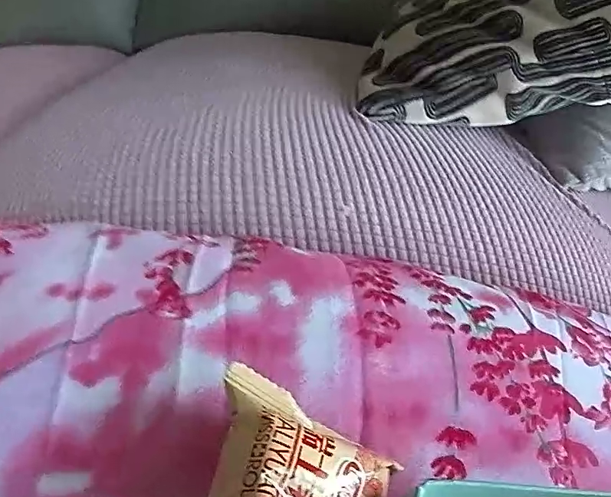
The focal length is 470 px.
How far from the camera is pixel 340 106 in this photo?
0.375 m

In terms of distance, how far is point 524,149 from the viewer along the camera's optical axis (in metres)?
0.364

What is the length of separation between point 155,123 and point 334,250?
0.592 ft

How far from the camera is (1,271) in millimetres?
197

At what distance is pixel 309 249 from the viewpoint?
0.258 m

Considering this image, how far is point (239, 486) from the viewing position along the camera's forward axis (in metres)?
0.103

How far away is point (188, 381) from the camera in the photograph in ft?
0.533

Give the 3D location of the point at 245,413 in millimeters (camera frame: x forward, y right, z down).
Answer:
(121, -16, 44)

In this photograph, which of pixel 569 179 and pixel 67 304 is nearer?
pixel 67 304

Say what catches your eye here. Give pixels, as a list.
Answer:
- black-and-white patterned pillow (576, 31)

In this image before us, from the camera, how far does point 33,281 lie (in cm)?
19.4

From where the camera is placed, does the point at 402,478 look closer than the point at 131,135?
Yes

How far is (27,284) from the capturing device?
7.55 inches

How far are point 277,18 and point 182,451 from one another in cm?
70.5

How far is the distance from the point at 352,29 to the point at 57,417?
27.86 inches

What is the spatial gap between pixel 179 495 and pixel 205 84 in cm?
37.3

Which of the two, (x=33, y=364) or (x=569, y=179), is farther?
(x=569, y=179)

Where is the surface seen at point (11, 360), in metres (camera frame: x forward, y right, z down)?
(0.158, -0.117, 0.039)
